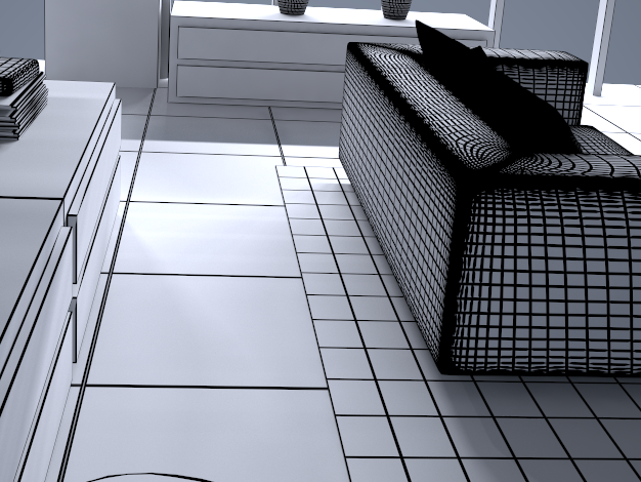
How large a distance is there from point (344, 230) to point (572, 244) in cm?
115

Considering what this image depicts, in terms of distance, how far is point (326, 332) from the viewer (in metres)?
2.42

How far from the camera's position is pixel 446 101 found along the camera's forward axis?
8.55 ft

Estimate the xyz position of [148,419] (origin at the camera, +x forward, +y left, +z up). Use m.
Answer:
(1.99, 0.37, -0.38)

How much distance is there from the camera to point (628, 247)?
2.06 m

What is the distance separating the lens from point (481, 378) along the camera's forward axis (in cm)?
227

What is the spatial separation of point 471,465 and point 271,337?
640 millimetres

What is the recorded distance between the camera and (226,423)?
2012 millimetres

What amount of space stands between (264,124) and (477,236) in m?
2.43

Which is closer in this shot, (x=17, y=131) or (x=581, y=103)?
(x=17, y=131)

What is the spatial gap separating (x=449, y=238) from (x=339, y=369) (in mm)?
448

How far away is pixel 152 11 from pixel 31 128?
8.07 feet

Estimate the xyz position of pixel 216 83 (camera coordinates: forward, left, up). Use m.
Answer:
(4.52, 0.53, 0.80)

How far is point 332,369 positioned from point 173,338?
412 millimetres

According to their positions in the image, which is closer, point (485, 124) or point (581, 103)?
point (485, 124)

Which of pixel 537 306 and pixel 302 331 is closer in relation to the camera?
pixel 537 306

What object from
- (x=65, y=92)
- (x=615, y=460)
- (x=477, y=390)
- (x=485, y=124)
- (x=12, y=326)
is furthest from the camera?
(x=65, y=92)

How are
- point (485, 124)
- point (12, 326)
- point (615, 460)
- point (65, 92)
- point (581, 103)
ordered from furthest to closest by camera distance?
point (581, 103), point (65, 92), point (485, 124), point (615, 460), point (12, 326)

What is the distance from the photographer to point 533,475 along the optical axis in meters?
1.94

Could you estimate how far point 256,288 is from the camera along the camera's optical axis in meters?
2.63

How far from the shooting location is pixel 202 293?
101 inches

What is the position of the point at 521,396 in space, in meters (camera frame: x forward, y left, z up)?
(2.21, -0.47, -0.36)

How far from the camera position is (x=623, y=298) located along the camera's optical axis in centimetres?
211
